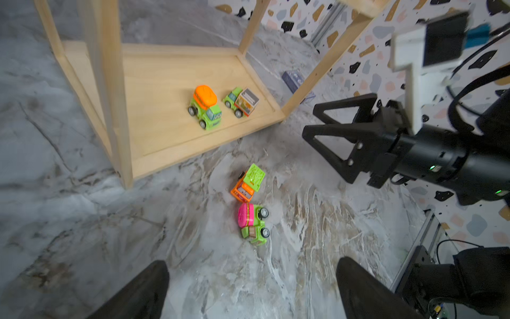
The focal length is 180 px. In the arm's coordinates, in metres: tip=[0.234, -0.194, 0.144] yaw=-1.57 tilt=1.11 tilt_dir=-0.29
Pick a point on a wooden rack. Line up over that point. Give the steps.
Wooden rack: at (133, 83)
Going straight down, the gripper lands at: (191, 277)
Offset right in the picture ~ -0.116 m
Offset up in the picture ~ 0.203 m
Picture right, in the arm's axes = (cos(yaw), sin(yaw)) = (cos(-1.57), sin(-1.57)) = (0.001, -1.000)
Picture up, in the arm's axes = (-sin(yaw), cos(yaw)) = (1.000, 0.001)
Move = offset right * picture right + offset up * picture up = -0.116 * (0.001, -1.000) + 0.203 * (1.000, 0.001) = (0.203, 0.116) m
New position = tip + move = (0.234, -0.194) + (0.203, 0.116) = (0.437, -0.078) m
Distance to move = sqrt(0.203**2 + 0.116**2) = 0.234 m
Lined up before the move (within 0.02 m)? 0.234 >= 0.02, so no
